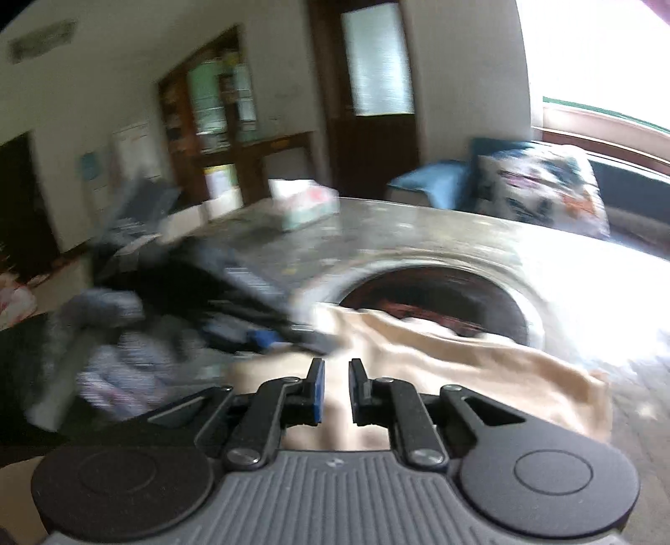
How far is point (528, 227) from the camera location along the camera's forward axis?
1.572 ft

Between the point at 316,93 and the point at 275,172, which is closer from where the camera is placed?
the point at 316,93

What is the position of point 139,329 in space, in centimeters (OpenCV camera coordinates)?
(-12.1, 2.4, 16.6)

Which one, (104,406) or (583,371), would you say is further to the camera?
(583,371)

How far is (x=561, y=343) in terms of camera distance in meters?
0.242

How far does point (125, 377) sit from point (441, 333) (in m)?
0.260

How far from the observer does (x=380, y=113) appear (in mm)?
2257

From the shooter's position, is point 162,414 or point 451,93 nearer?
point 162,414

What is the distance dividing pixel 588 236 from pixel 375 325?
4.626ft

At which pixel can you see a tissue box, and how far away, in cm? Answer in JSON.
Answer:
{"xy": [304, 203], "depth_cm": 57.7}

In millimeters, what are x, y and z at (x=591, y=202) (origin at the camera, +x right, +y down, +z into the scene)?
(1230, -424, 1058)

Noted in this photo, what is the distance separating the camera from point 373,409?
0.093 m

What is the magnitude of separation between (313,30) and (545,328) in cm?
268.9

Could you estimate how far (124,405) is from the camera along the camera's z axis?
14.0 cm

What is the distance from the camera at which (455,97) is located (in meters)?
1.568

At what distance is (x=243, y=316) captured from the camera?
0.647 ft

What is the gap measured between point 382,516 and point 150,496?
42 mm

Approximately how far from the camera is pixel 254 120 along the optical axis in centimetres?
264.0

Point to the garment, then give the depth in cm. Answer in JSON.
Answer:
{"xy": [461, 356], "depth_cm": 24.2}
